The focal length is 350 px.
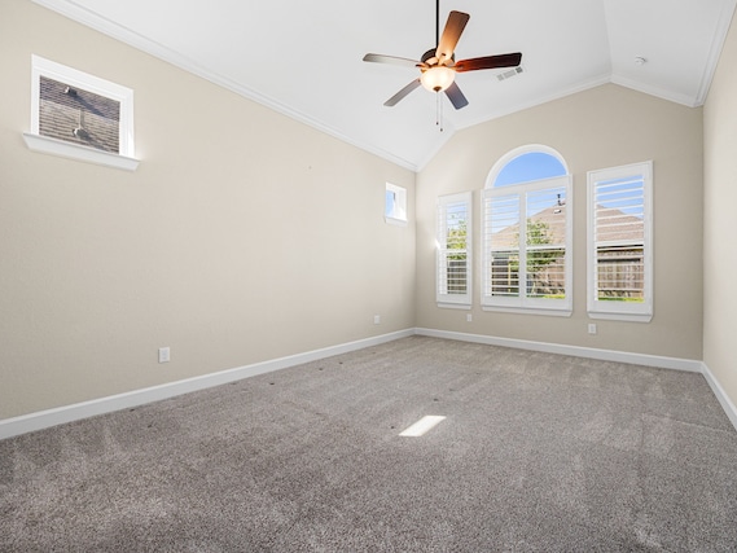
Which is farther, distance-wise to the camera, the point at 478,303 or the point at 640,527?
the point at 478,303

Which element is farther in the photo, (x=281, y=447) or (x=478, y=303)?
(x=478, y=303)

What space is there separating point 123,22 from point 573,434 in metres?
4.61

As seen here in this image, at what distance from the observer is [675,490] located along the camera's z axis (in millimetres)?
1749

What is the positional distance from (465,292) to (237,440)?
4152 mm

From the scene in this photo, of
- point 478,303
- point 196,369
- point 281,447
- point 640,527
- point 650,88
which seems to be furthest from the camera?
point 478,303

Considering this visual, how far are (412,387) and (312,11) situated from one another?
3.62 metres

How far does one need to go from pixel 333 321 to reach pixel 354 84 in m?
3.00

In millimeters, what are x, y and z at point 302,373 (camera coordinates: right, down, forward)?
(-737, 1092, 3915)

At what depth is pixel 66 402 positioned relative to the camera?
264 centimetres

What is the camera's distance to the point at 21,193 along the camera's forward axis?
2456mm

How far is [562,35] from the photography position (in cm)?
362

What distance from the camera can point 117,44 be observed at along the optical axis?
2874 mm

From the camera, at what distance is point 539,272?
486 cm

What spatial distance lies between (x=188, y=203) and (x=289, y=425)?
7.31 feet

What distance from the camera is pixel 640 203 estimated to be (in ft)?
13.5

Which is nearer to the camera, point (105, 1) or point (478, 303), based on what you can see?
point (105, 1)

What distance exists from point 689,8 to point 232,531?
4.66 metres

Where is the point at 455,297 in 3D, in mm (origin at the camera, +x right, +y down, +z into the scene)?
(1440, 343, 5692)

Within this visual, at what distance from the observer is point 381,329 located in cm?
556

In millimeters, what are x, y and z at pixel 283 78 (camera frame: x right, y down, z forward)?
(-914, -2132, 3754)

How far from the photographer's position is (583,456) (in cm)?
209

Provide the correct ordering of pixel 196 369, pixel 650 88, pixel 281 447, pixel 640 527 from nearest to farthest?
pixel 640 527 → pixel 281 447 → pixel 196 369 → pixel 650 88
